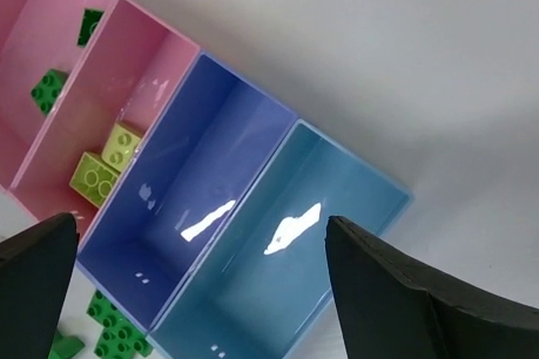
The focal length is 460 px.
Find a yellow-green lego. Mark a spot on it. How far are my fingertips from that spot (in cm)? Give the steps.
Where the fingertips would meet: at (198, 226), depth ≈ 14.9 cm
Yellow-green lego: at (121, 143), depth ≈ 36.0 cm
Forward = object depth - fingertip depth = 36.0 - 14.9 = 21.1 cm
Right of the fingertips ≈ -6.9 cm
Down from the fingertips ≈ -3.7 cm
Distance = sqrt(forward^2 + right^2 + down^2) = sqrt(21.1^2 + (-6.9)^2 + (-3.7)^2) = 22.5 cm
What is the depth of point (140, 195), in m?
0.333
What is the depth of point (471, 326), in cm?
6.4
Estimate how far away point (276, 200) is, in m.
0.329
